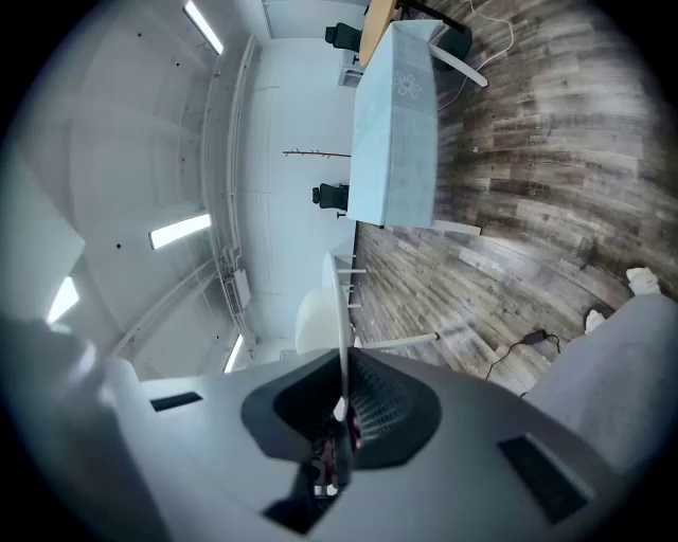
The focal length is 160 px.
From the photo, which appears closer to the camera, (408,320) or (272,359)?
(408,320)

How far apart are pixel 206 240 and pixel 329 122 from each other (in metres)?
3.602

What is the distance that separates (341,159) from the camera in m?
2.940

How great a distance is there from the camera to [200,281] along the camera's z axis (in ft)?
8.253

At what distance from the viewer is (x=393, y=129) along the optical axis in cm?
52.0

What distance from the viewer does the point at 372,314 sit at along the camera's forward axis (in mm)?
2848

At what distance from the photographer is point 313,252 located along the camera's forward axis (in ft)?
12.112

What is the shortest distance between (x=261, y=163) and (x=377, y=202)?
3.368 m

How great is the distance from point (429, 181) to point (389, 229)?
156.5cm

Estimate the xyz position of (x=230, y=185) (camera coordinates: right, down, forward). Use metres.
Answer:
(-2.113, -1.557, 2.372)

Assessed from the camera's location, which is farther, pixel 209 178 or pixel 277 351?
pixel 277 351

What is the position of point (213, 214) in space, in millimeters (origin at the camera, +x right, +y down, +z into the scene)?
(-2610, -1109, 2550)

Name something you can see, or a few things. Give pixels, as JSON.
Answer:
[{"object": "plate", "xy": [341, 319]}]

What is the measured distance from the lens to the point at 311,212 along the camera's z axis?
330.9 centimetres

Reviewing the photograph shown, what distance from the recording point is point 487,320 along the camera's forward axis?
781 mm

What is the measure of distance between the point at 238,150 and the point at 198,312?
11.043 feet

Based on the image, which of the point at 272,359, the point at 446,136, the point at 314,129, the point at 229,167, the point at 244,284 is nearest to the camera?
the point at 446,136

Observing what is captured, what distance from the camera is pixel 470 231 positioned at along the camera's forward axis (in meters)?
0.815
